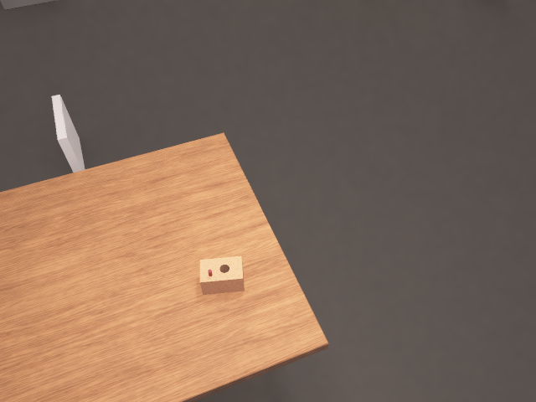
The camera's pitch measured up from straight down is 40°.
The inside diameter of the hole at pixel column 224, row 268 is 2 cm.
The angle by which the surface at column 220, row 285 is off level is 89°.
